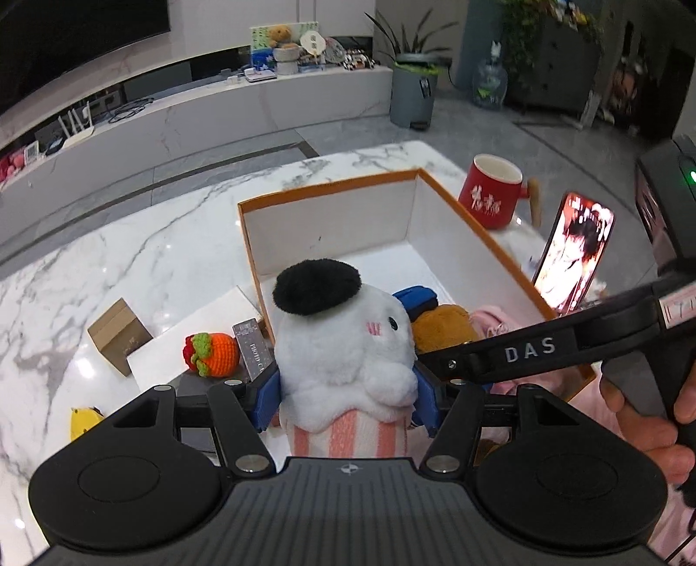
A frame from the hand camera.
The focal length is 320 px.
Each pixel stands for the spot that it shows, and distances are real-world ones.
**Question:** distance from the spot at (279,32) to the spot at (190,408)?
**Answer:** 179.7 centimetres.

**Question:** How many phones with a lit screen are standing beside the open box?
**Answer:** One

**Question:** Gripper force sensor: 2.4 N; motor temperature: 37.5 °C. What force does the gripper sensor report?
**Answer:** 2.4 N

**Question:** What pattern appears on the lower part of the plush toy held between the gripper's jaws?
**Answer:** Pink and white stripes

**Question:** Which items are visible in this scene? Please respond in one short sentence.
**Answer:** A white plush toy held by a gripper, an open box, a mug, a lit phone, a small brown box and a potted plant are visible.

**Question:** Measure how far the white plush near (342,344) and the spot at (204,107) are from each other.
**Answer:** 158.8 centimetres.

